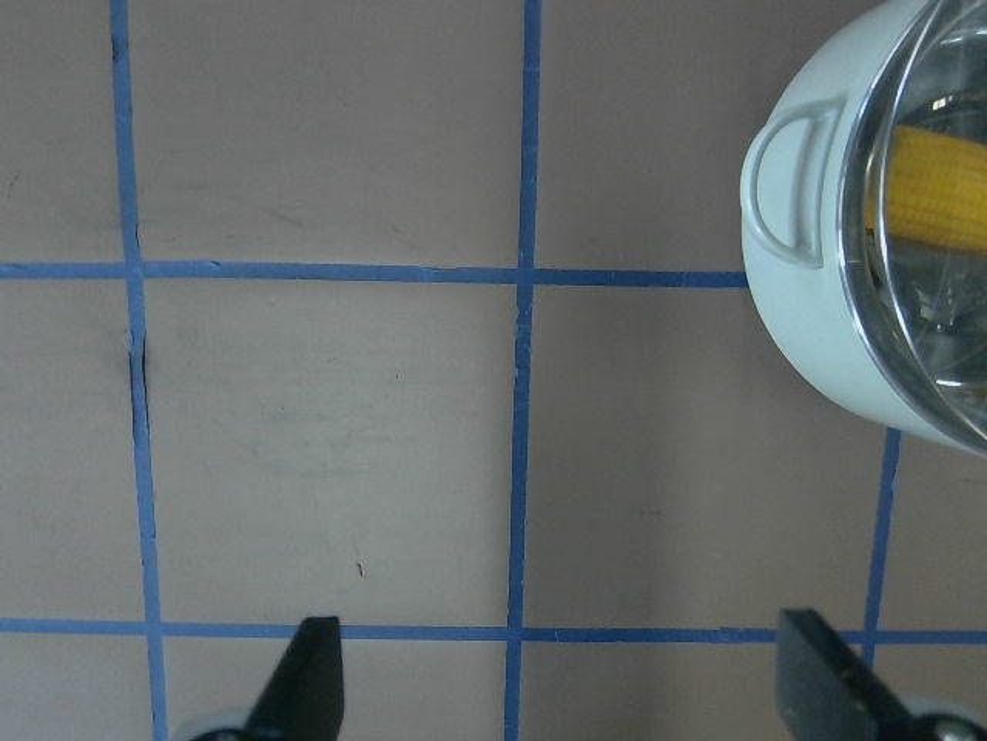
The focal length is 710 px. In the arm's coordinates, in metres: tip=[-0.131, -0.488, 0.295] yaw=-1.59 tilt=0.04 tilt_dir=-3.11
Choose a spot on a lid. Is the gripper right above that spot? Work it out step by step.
Lid: at (913, 216)
Spot straight below the gripper: (516, 395)
Error right in the image ≈ 0.195 m
Error up in the image ≈ 0.104 m
Image right, in the arm's axes = (cos(yaw), sin(yaw)) = (cos(-1.59), sin(-1.59)) = (-0.019, -1.000)
Image up, in the arm's axes = (-sin(yaw), cos(yaw)) = (1.000, -0.019)
Move = error right × image right + error up × image up = 0.195 × (-0.019, -1.000) + 0.104 × (1.000, -0.019) = (0.100, -0.197) m
Goal = tip + move = (-0.131, -0.488) + (0.100, -0.197) = (-0.031, -0.685) m
Distance to move = √(0.100² + (-0.197)²) = 0.221 m
Lined up (within 0.02 m)? 0.221 ≥ 0.02, so no
